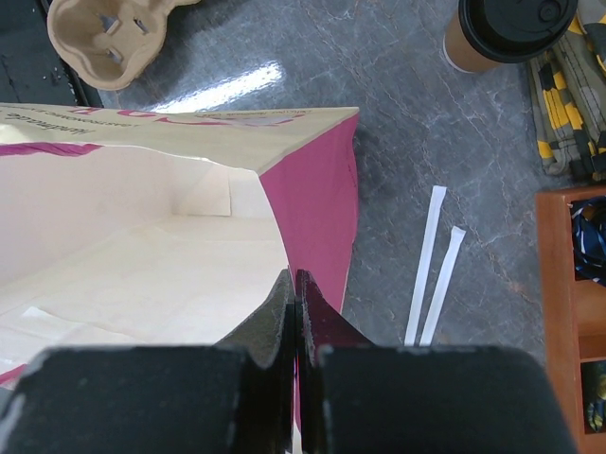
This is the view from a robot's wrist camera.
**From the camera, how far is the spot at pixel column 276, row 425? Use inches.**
2.5 inches

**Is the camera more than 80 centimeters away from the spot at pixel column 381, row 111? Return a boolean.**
False

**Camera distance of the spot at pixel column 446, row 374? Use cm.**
3.2 centimeters

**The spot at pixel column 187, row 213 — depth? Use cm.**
38.7 centimeters

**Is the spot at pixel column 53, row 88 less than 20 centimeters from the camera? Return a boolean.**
False

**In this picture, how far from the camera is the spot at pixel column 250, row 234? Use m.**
0.355 meters

